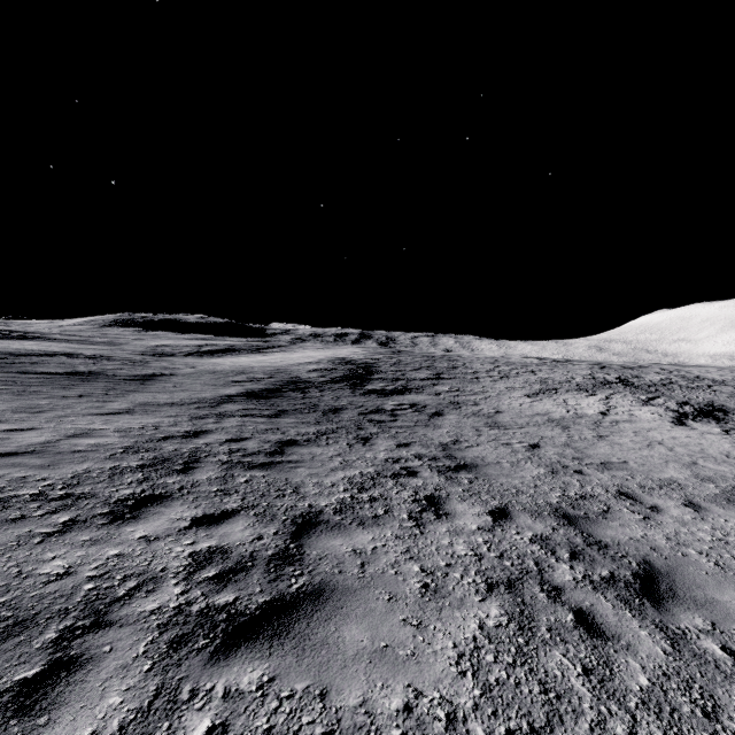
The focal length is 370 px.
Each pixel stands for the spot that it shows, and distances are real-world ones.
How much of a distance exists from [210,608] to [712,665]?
4.10m

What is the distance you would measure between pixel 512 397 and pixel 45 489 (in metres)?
19.3

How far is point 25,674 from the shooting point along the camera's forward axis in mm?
2252

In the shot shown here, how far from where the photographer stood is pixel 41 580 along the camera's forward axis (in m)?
3.10

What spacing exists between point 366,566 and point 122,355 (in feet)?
96.9

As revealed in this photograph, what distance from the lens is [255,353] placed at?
38156 millimetres

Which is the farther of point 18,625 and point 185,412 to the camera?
point 185,412

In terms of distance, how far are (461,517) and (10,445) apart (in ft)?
25.2

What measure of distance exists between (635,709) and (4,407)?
42.2 ft

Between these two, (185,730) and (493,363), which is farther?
(493,363)

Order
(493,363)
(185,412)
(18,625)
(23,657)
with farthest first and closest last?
(493,363)
(185,412)
(18,625)
(23,657)

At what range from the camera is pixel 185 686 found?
2.29 metres

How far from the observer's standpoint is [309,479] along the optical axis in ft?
21.0

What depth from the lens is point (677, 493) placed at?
7398 millimetres

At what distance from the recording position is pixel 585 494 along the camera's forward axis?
7.04m

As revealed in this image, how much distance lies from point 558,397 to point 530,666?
2044 centimetres

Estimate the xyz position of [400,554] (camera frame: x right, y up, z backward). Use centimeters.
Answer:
(37, -213, -420)

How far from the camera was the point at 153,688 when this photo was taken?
2256mm

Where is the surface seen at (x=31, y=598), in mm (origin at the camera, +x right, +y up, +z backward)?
(-2633, -1814, -2881)

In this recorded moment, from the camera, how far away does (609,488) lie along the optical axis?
744 cm

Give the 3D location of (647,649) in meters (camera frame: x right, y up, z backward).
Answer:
(2.34, -2.36, -3.08)

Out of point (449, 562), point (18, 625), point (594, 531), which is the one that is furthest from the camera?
point (594, 531)
